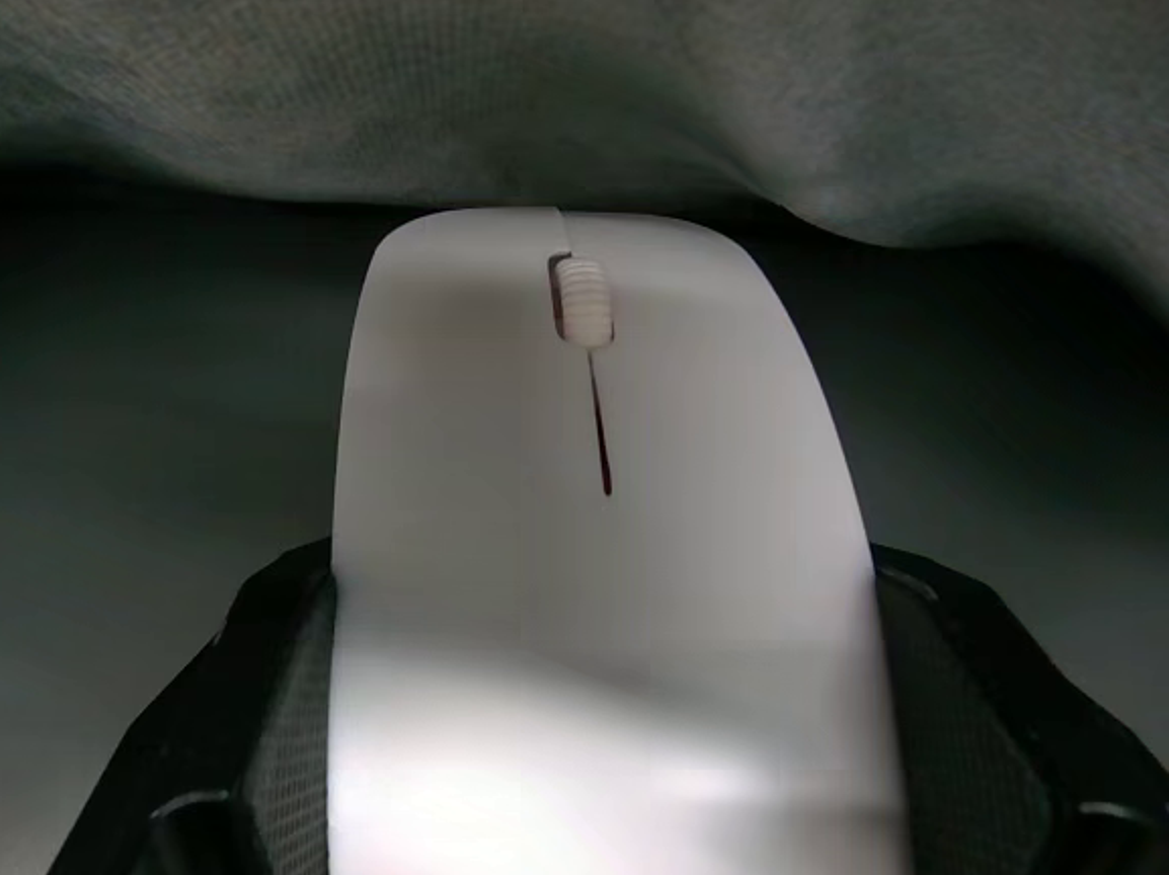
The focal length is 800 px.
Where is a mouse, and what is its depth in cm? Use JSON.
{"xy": [612, 750], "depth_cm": 7.3}
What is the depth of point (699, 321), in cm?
10.1
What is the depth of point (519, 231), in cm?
10.9
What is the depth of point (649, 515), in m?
0.085
